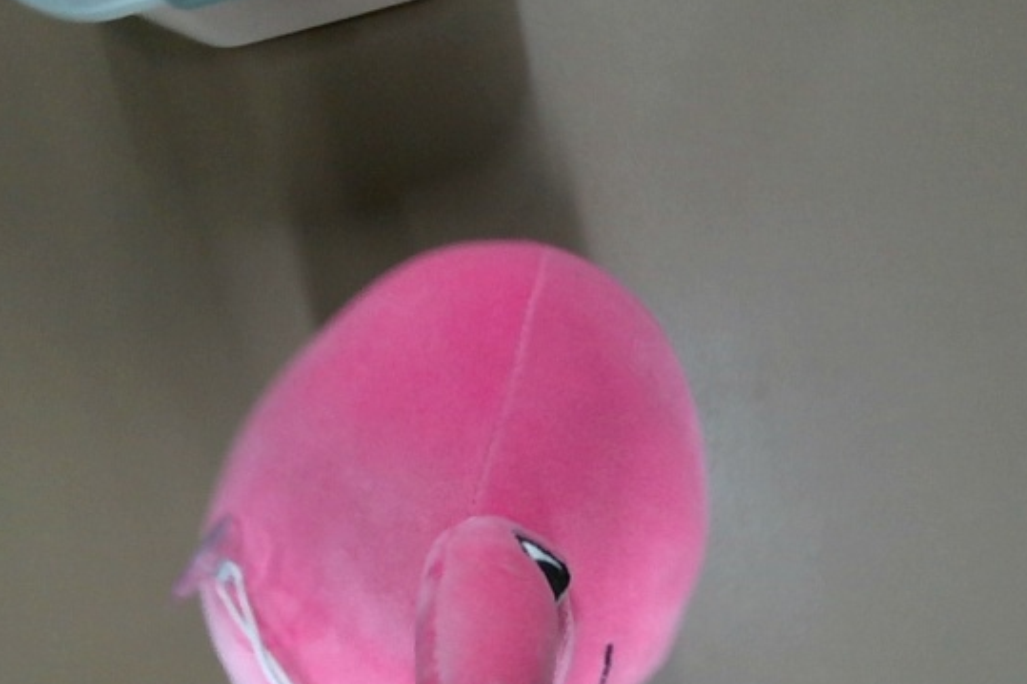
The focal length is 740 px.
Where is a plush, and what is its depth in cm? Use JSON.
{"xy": [458, 511], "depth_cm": 16.0}
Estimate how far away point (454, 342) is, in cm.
17.9
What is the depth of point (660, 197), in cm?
44.9
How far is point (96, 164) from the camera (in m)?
0.472
